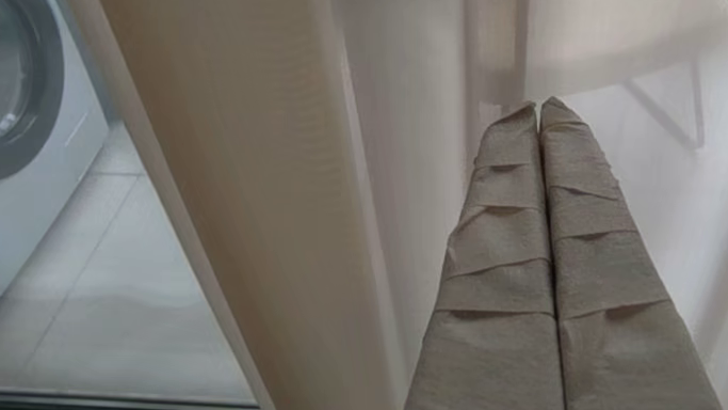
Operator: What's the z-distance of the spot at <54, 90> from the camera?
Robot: approximately 1.66 metres
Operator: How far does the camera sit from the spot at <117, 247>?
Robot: approximately 1.69 metres
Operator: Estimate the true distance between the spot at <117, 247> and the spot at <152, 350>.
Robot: approximately 0.31 metres
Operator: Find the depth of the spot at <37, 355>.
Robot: approximately 1.53 metres
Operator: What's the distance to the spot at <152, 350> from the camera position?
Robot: approximately 1.49 metres
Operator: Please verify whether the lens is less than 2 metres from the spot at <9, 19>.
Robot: yep
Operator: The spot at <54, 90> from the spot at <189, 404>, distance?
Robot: approximately 0.79 metres
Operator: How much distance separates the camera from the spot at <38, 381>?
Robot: approximately 1.48 metres
